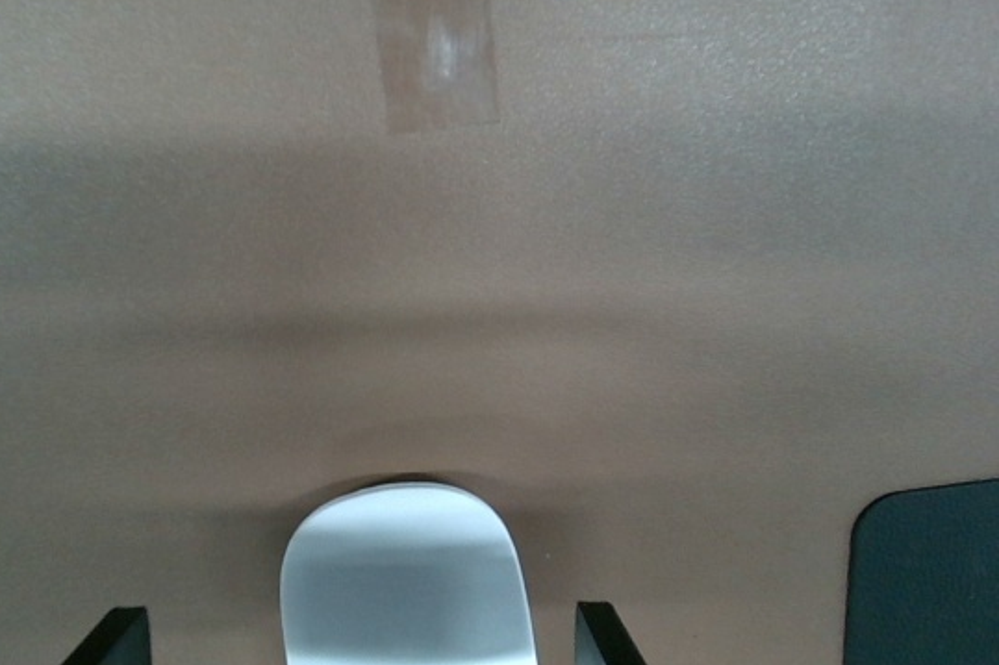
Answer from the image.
three-part TCP move to the white oval mouse (inches; use signs: + is left and up and forward):
(-0.4, -0.3, 0.3)
